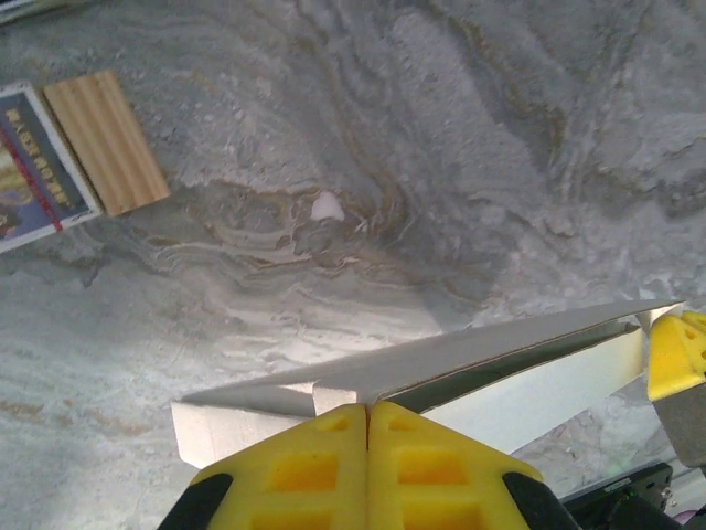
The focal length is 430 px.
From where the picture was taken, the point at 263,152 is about 9.5 in away.
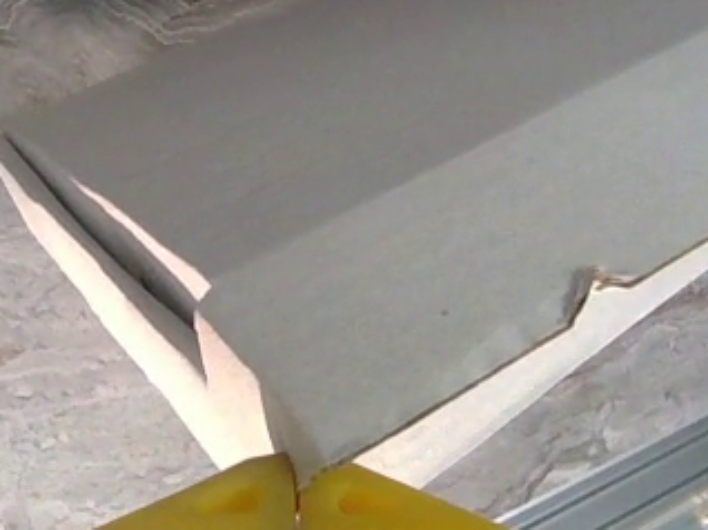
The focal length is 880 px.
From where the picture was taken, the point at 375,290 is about 4.3 in away.
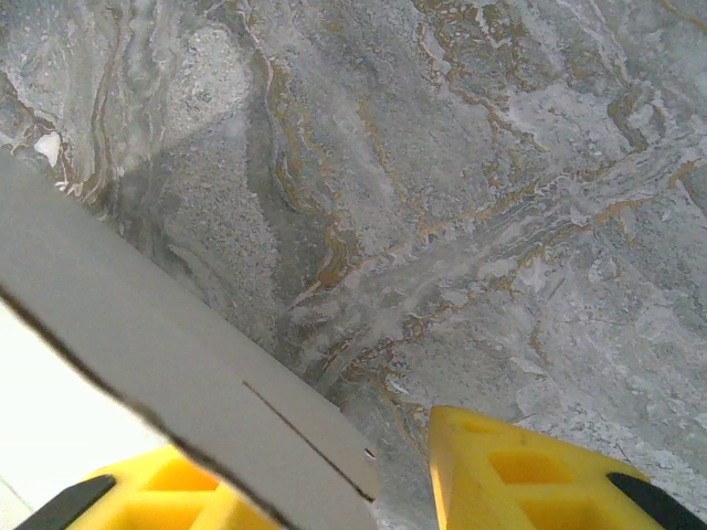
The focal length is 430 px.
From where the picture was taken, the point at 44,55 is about 10.6 in away.
